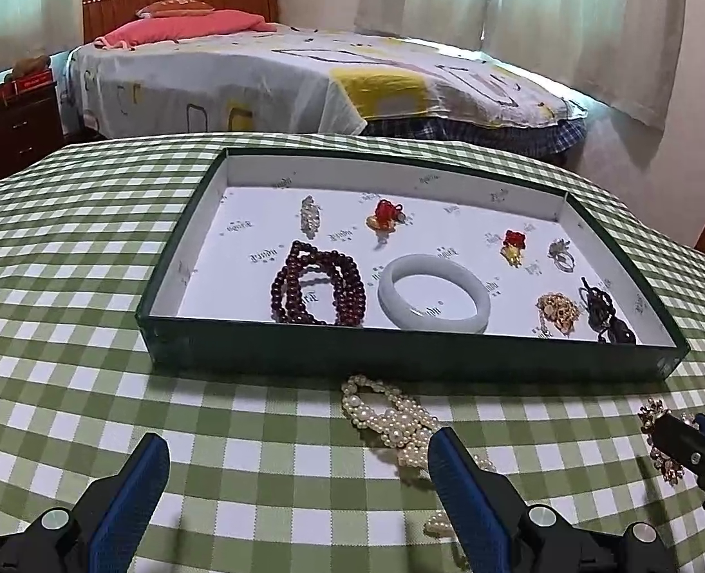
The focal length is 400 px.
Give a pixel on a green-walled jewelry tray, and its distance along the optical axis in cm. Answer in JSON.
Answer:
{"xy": [411, 347], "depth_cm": 16.8}

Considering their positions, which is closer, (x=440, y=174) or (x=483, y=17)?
(x=440, y=174)

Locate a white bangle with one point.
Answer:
(435, 301)

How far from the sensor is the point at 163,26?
153.6cm

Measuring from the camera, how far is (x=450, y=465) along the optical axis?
9.5 centimetres

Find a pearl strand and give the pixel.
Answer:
(391,422)

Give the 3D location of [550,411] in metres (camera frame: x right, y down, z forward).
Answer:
(0.108, 0.063, 0.185)

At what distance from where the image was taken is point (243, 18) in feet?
5.95

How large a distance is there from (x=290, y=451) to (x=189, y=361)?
6.3 centimetres

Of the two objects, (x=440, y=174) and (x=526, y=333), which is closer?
(x=526, y=333)

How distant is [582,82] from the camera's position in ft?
4.24

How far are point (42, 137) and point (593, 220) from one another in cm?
220.0

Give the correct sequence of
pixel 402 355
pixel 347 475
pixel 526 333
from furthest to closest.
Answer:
1. pixel 526 333
2. pixel 402 355
3. pixel 347 475

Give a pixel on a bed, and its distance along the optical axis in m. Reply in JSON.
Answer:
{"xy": [294, 76], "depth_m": 0.570}

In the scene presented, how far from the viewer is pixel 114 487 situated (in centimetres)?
7.2

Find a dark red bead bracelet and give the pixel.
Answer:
(318,284)

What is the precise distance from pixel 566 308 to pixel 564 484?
127 millimetres

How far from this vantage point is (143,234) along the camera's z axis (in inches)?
10.28

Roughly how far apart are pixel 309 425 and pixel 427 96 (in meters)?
0.68

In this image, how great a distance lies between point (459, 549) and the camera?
4.94 inches

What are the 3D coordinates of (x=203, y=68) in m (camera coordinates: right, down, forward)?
(-0.301, -0.486, 0.722)

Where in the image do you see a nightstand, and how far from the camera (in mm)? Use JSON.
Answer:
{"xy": [17, 122], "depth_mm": 1281}

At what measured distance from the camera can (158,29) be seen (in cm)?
151.6
